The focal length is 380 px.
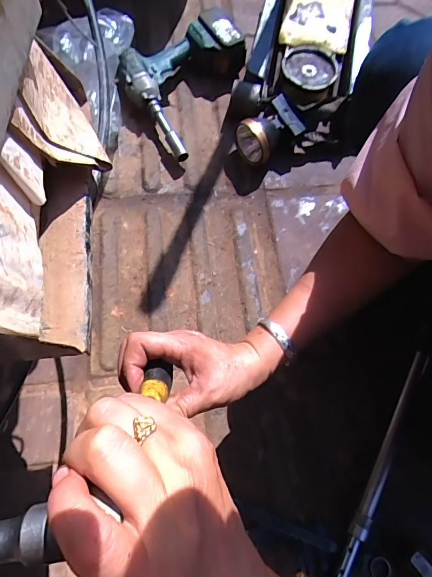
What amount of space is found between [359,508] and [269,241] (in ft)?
1.353

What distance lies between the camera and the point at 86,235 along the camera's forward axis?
241mm

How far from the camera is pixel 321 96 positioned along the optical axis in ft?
2.386

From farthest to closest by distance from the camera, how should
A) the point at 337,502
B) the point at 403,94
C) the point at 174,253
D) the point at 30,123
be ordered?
the point at 174,253 > the point at 337,502 > the point at 403,94 > the point at 30,123

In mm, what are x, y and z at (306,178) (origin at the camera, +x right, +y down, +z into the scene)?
(171, -207, 718)

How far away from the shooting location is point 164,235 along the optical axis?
0.653 m

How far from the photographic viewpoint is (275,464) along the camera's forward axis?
53.3 cm

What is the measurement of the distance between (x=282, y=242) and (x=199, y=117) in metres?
0.319

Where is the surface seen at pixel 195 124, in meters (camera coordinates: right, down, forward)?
(-0.041, -0.323, 0.752)

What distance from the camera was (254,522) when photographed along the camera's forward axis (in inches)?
19.05

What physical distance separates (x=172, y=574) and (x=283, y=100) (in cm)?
71.5

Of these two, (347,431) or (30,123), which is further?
(347,431)

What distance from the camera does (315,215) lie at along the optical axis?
680 mm

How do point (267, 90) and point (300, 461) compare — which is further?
point (267, 90)

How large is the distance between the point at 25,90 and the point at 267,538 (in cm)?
52.6

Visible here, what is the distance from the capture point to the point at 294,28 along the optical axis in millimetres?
765

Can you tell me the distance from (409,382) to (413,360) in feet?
0.110

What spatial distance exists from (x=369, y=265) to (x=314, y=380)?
0.265 meters

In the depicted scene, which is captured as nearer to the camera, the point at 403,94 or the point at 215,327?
the point at 403,94

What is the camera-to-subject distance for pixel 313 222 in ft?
2.211

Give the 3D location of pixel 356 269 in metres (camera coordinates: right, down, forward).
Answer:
(0.138, -0.019, 0.372)

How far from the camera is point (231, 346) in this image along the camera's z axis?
34.9cm

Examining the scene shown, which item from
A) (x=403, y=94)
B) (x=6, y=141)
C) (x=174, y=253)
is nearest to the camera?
(x=6, y=141)
